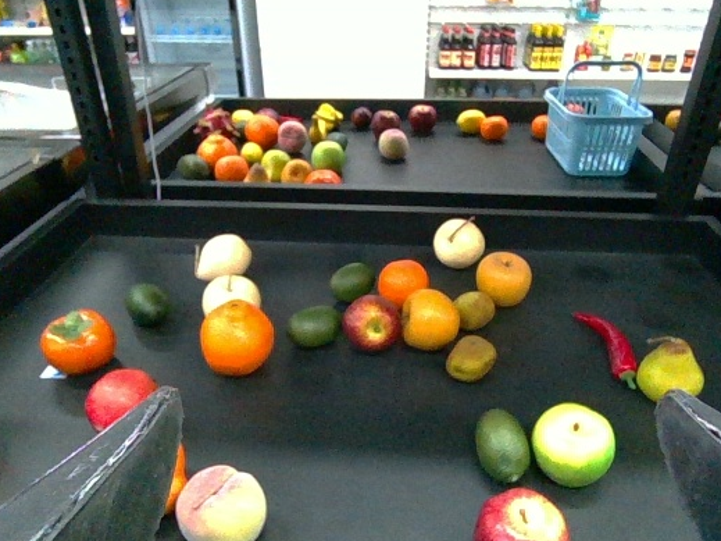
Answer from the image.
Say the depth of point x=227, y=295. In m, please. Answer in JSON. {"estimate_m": 0.790}
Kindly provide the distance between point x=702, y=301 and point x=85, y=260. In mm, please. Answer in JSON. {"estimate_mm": 1065}
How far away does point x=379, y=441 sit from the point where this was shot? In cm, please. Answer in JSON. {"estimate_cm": 63.7}
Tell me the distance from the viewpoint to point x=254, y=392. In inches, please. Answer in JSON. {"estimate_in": 28.0}
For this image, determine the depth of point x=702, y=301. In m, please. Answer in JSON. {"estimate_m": 0.884}
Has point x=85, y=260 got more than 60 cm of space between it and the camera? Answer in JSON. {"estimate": true}
